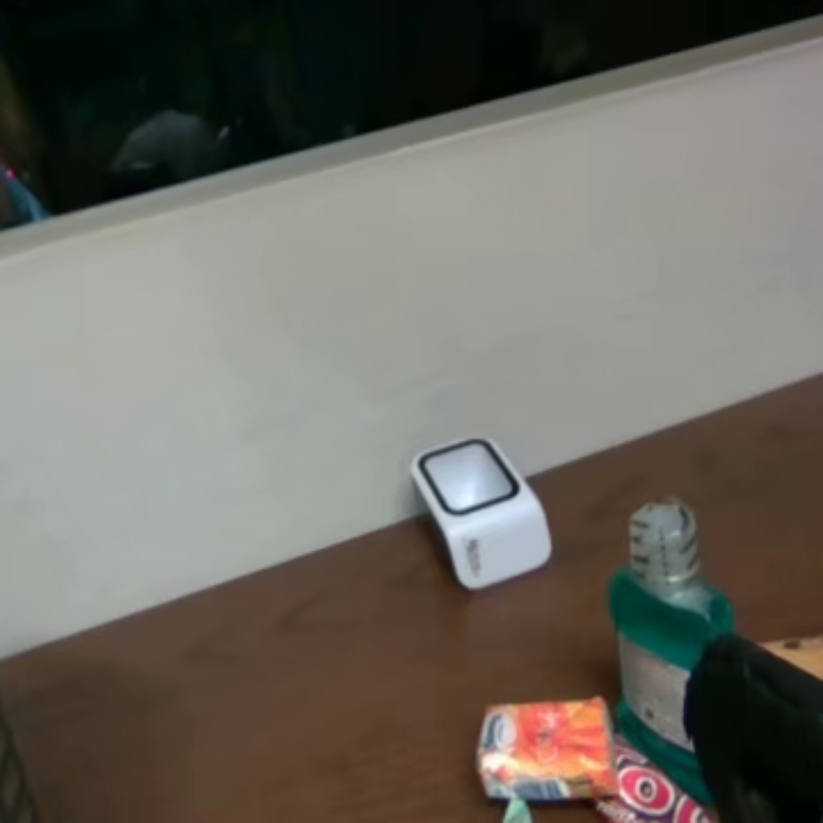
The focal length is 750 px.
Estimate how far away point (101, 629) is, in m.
0.71
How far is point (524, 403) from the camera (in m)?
0.77
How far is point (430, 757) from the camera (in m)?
0.49
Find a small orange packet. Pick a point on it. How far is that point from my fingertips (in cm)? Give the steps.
Where the fingertips would meet: pixel (320, 675), depth: about 9.5 cm
Small orange packet: pixel (542, 757), depth: about 40.9 cm
Ahead = object depth - fingertip depth = 40.9 - 9.5 = 31.4 cm
Right of the fingertips: about 12.0 cm
Down from the fingertips: about 15.7 cm
Straight-line distance = sqrt(ahead^2 + right^2 + down^2) = sqrt(31.4^2 + 12.0^2 + 15.7^2) = 37.1 cm
